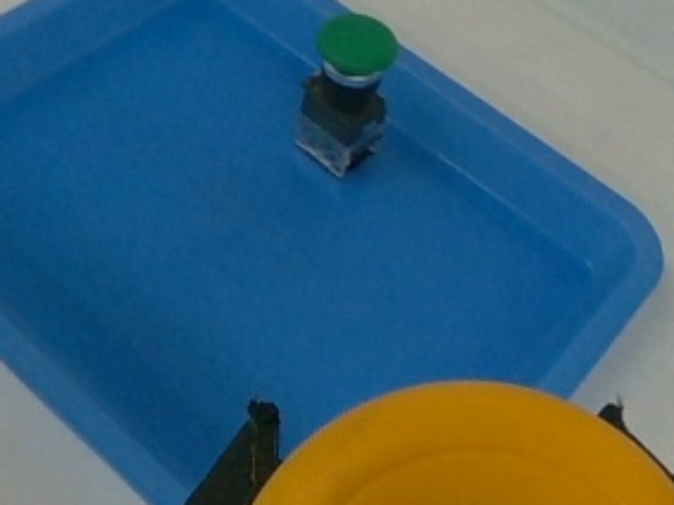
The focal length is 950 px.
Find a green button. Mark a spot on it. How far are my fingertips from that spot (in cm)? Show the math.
Where the fingertips would meet: at (434, 445), depth ≈ 10.1 cm
Green button: at (360, 46), depth ≈ 43.2 cm
Ahead = object depth - fingertip depth = 43.2 - 10.1 = 33.1 cm
Right of the fingertips ≈ -0.4 cm
Down from the fingertips ≈ -10.6 cm
Straight-line distance = √(ahead² + right² + down²) = √(33.1² + (-0.4)² + (-10.6)²) = 34.8 cm
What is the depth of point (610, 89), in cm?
56.4
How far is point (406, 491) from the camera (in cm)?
7.1
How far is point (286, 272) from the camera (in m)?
0.441
